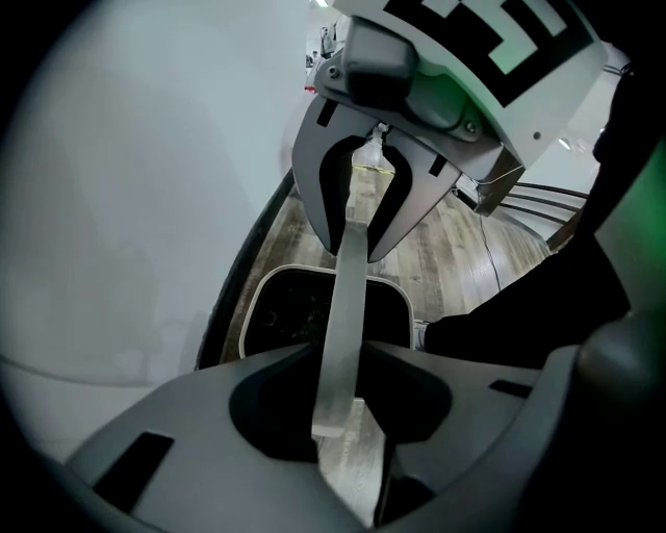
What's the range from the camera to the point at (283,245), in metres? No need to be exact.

about 0.61m

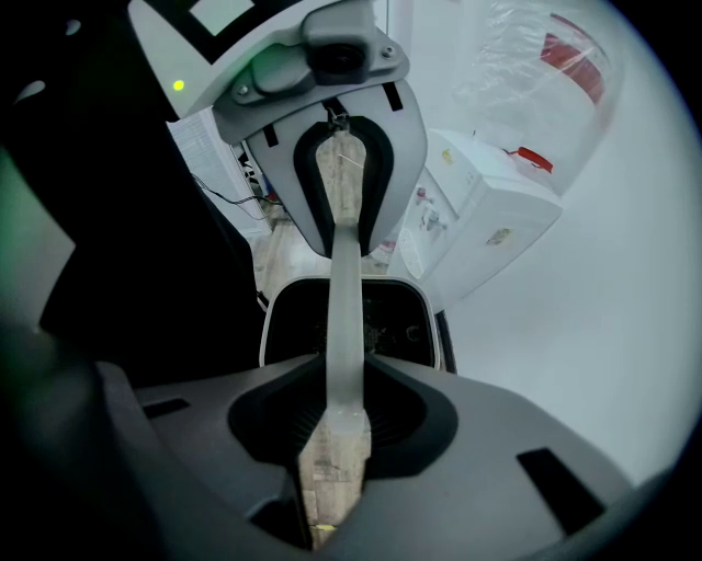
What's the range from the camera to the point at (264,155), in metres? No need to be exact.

about 0.08m

